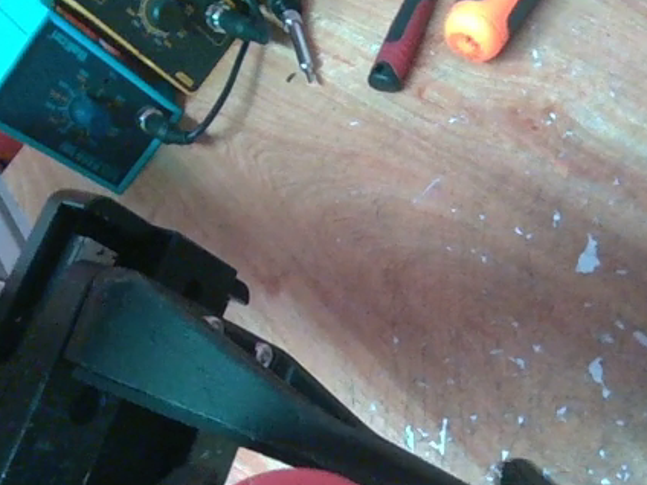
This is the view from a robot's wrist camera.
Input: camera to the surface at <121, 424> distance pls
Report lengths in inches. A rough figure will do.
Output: 5 inches.
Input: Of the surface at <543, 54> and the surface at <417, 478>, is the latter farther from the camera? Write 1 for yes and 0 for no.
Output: 0
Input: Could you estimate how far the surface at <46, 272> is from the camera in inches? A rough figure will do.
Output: 5 inches.
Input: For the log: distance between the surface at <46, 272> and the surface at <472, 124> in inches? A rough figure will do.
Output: 10 inches.
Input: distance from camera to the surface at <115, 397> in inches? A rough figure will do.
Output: 5 inches.
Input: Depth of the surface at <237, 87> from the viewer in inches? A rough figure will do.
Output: 17 inches.
